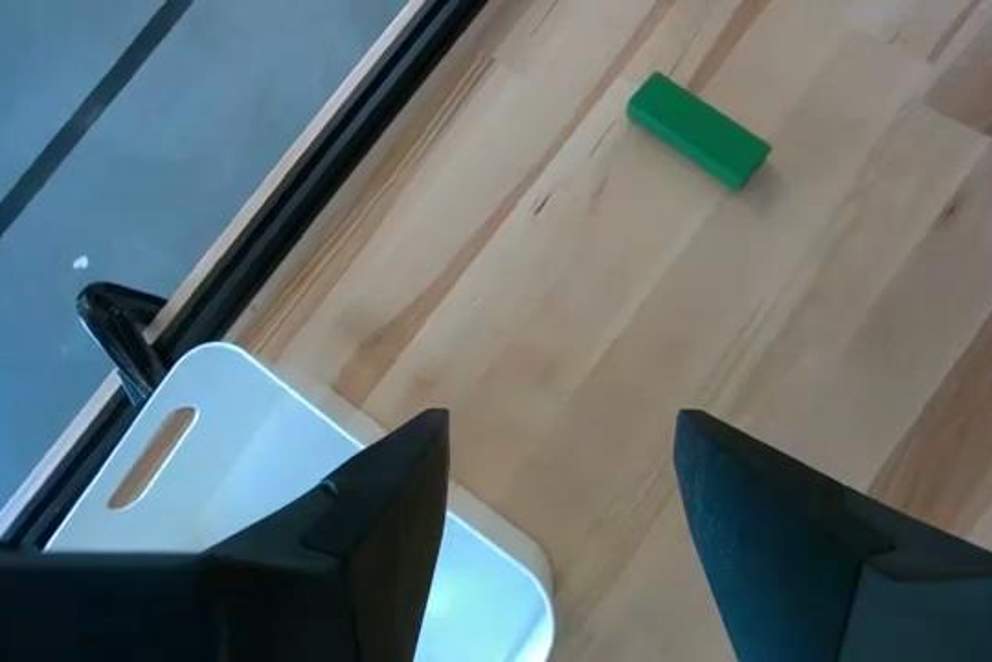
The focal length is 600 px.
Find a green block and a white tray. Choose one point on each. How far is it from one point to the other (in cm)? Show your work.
Green block: at (675, 116), depth ~ 31.1 cm
White tray: at (263, 444), depth ~ 32.7 cm
Offset in the image plane ~ 28.3 cm
Depth offset = 32.7 - 31.1 = 1.6 cm
Distance = sqrt(offset in the image plane**2 + depth offset**2) = sqrt(28.3**2 + 1.6**2) = 28.3 cm
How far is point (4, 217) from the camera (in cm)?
147.9
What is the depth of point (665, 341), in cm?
30.4
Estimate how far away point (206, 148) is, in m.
1.41
